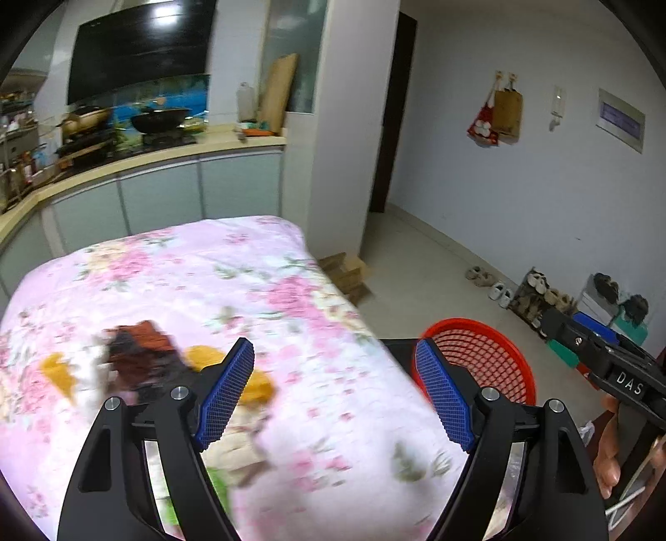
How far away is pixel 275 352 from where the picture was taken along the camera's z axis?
261 millimetres

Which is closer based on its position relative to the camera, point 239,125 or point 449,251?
point 239,125

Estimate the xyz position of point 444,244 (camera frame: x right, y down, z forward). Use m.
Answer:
(0.962, -0.277, 2.049)

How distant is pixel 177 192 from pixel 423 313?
53.44 inches

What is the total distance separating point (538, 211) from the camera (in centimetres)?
128.4

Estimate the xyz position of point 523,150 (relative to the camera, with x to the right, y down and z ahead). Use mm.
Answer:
(1300, -859, 1223)

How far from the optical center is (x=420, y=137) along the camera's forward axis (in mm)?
1913

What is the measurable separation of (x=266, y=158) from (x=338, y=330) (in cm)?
98.9

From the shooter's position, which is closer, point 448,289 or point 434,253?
point 448,289

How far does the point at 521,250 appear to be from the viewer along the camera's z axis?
1.48 meters

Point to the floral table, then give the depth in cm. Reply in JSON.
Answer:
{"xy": [258, 266], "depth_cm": 38.2}

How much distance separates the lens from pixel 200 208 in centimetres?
98.8

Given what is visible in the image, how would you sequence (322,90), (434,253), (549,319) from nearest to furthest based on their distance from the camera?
(549,319), (322,90), (434,253)

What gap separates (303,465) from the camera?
6.72 inches

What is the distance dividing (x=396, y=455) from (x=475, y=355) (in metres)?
0.27

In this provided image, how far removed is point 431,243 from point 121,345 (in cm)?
220.1

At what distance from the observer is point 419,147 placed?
6.451ft

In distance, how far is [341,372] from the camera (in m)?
0.25
